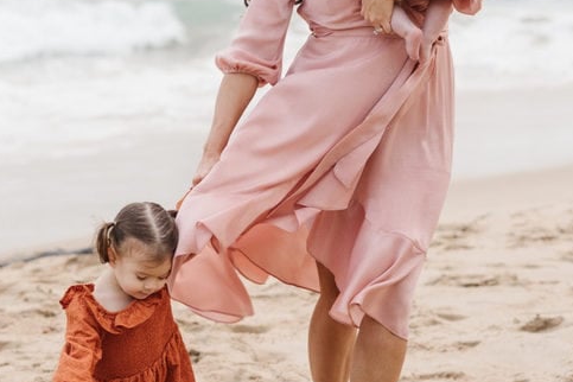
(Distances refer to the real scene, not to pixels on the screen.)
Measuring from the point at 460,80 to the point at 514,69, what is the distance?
0.70 meters

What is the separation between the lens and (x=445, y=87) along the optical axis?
10.6 ft

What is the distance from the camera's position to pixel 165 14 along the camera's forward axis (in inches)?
515

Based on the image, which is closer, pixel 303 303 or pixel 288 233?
pixel 288 233

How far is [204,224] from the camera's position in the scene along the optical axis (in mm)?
3063

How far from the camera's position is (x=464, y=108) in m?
9.02

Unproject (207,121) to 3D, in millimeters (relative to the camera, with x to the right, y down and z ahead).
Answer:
(-543, -475, 8564)

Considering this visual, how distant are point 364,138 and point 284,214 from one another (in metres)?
0.28

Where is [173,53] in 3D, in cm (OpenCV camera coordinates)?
(-105, -128, 1169)

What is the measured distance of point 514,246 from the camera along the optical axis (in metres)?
5.86

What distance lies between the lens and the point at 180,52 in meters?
11.7

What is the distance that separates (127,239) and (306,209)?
0.47 metres

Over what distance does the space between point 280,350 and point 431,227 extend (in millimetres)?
1546

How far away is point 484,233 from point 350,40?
3136mm

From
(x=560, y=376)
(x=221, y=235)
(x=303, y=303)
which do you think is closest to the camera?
(x=221, y=235)

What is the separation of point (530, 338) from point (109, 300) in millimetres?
1984

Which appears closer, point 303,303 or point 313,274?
point 313,274

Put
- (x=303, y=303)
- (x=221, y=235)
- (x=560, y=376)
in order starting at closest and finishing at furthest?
(x=221, y=235) → (x=560, y=376) → (x=303, y=303)

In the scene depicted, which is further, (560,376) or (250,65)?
(560,376)

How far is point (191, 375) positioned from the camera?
3.31 m

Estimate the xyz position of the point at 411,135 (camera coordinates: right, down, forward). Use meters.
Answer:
(0.31, -0.14, 3.19)

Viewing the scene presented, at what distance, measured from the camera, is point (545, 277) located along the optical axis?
209 inches

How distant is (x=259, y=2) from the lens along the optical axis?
3188mm
